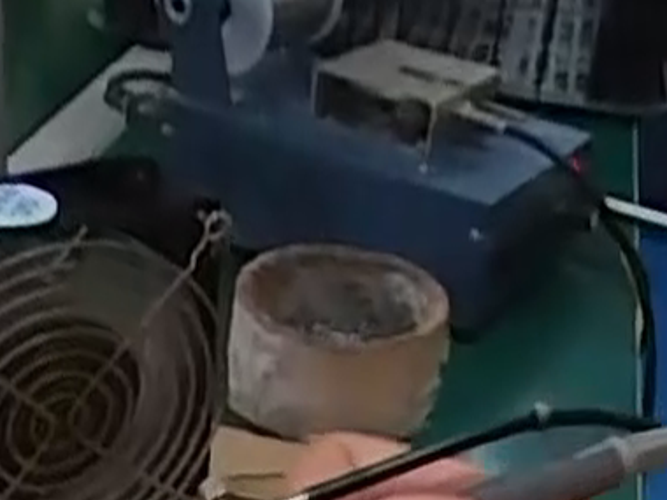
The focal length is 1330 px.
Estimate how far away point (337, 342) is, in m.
0.527
